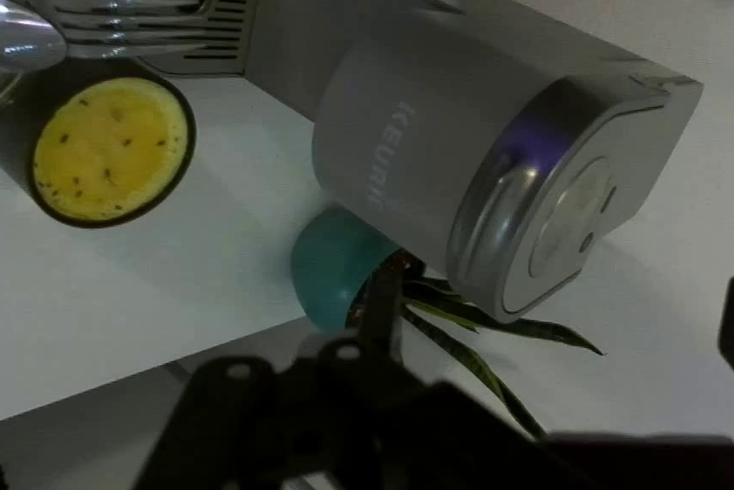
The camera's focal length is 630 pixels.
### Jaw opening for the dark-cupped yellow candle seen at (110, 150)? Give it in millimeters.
82 millimeters

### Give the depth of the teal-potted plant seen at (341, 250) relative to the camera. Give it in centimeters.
64.3 centimeters

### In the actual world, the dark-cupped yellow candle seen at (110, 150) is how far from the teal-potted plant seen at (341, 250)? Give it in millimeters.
328 millimeters

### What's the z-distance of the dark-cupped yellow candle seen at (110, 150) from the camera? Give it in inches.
12.9 inches

